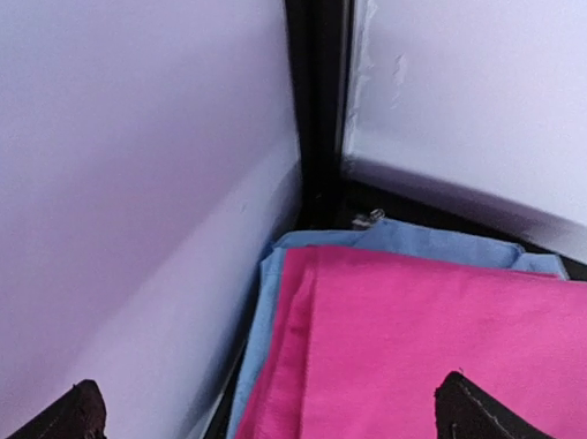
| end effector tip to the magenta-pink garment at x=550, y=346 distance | 20 cm |
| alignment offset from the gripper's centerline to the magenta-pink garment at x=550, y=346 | right: 17 cm; down: 7 cm |
